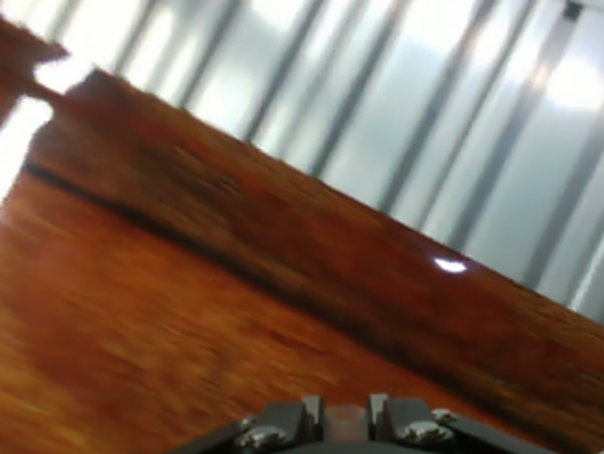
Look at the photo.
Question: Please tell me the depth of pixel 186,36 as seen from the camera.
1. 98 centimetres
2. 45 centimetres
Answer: 2

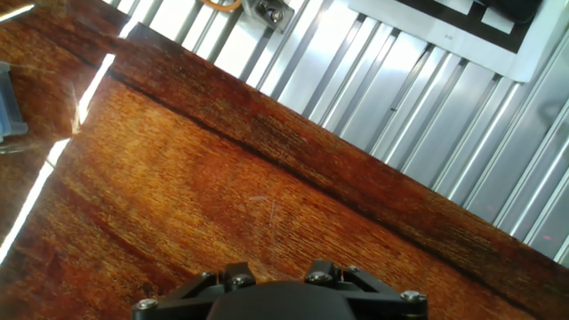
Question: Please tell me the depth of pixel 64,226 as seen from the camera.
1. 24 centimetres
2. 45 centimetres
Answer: 2

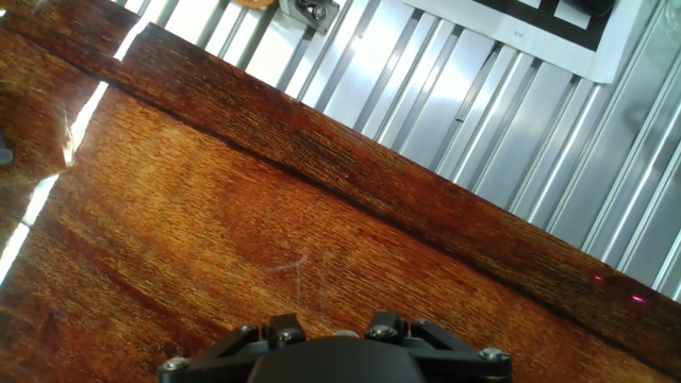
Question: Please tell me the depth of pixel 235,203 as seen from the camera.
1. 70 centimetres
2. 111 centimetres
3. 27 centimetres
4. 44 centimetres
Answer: 4

